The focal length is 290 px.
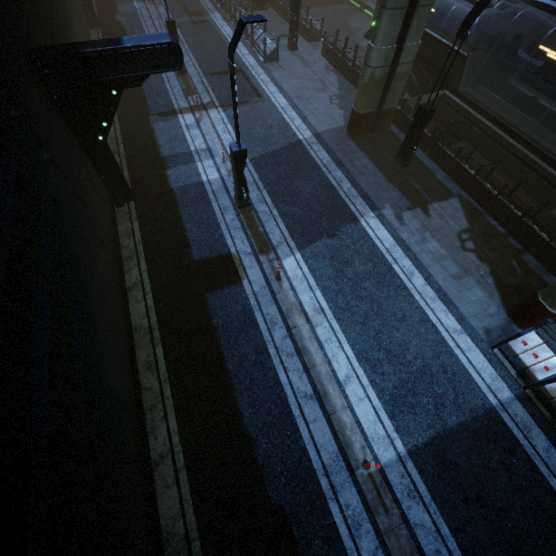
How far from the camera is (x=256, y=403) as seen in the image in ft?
24.9

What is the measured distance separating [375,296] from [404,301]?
3.03ft

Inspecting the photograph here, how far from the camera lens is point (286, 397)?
7.71 metres

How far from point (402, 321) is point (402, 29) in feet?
35.4

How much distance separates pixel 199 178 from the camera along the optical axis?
12.0 m

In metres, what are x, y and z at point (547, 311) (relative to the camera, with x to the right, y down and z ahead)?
(7.40, 0.90, 8.04)

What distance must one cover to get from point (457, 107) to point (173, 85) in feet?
47.5

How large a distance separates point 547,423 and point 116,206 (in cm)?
1502

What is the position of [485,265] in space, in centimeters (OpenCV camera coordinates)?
(728, -44, 1021)

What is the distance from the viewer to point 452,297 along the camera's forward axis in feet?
31.1

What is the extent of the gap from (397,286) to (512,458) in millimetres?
5107

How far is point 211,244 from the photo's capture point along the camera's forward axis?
10.2 meters

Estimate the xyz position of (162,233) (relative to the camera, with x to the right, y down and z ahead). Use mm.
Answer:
(-4186, -1633, 10420)

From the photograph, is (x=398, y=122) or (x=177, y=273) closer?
(x=177, y=273)

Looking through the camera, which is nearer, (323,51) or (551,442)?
(551,442)

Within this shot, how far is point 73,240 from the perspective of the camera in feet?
20.7

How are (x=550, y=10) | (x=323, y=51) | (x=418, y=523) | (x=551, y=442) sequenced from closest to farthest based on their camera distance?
(x=418, y=523), (x=551, y=442), (x=550, y=10), (x=323, y=51)

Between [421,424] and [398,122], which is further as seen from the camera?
[398,122]

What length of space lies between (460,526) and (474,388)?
3195 mm

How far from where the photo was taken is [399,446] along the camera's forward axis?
7214mm

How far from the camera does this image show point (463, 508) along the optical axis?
6.64m

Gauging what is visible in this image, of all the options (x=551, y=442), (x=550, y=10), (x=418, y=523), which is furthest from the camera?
(x=550, y=10)

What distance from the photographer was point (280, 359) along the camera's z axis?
822cm
